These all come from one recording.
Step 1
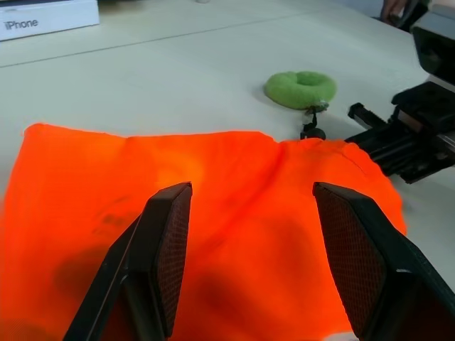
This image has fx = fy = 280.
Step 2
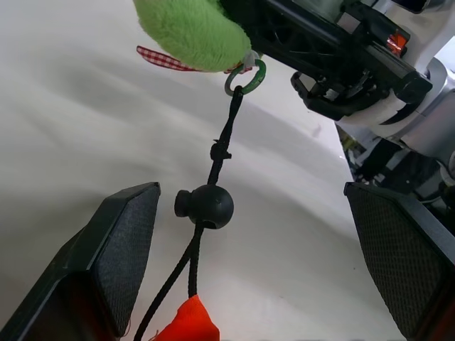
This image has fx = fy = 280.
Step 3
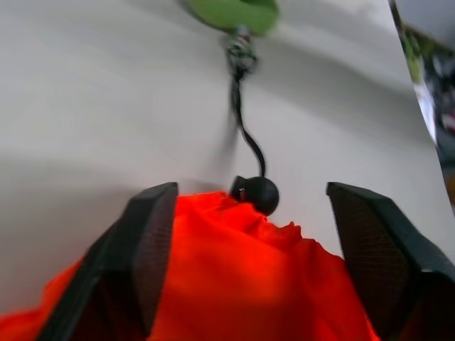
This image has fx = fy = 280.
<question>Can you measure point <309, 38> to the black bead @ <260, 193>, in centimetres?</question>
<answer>~21.1 cm</answer>
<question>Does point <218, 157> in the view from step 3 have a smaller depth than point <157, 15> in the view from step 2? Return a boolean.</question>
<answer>false</answer>
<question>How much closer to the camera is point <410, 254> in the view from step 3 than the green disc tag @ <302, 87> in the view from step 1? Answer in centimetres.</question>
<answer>21.8 cm</answer>
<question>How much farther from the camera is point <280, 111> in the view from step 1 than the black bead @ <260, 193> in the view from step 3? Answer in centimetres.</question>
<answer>16.9 cm</answer>
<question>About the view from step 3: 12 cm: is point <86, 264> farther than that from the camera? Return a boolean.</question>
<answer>false</answer>
